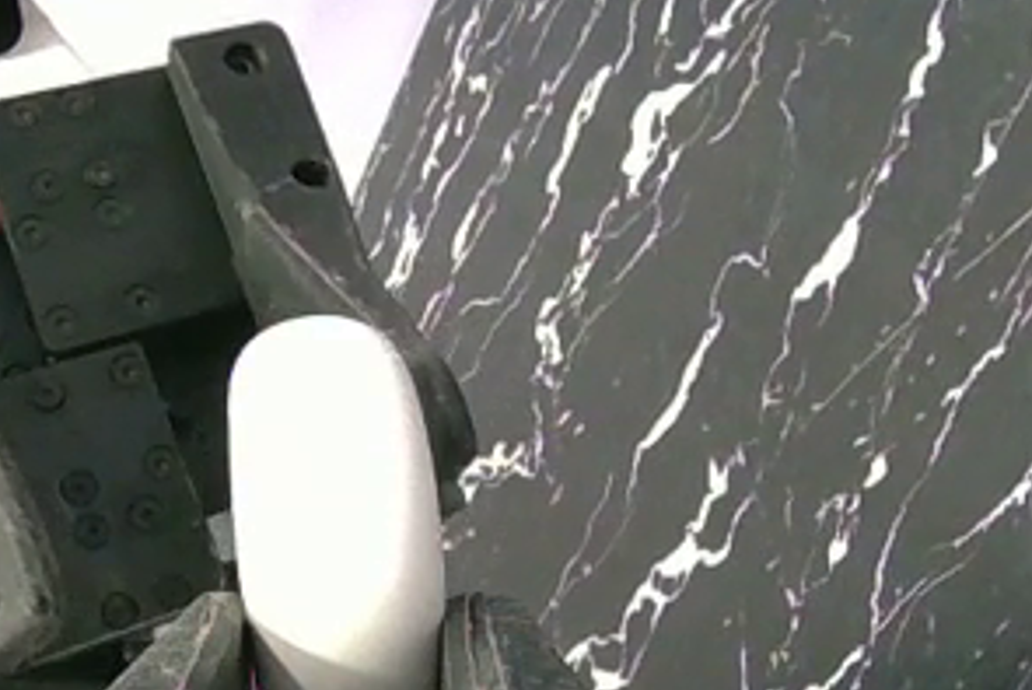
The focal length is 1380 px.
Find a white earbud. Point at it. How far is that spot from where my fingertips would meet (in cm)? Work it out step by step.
Where the fingertips would meet: pixel (350, 620), depth: about 14.9 cm
White earbud: pixel (334, 488), depth: about 14.2 cm
Ahead = object depth - fingertip depth = 14.2 - 14.9 = -0.7 cm
Right of the fingertips: about -0.1 cm
Down from the fingertips: about -1.4 cm
Total distance = sqrt(ahead^2 + right^2 + down^2) = sqrt((-0.7)^2 + (-0.1)^2 + (-1.4)^2) = 1.6 cm
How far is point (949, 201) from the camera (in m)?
0.350
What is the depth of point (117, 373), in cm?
24.4
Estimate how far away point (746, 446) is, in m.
0.394
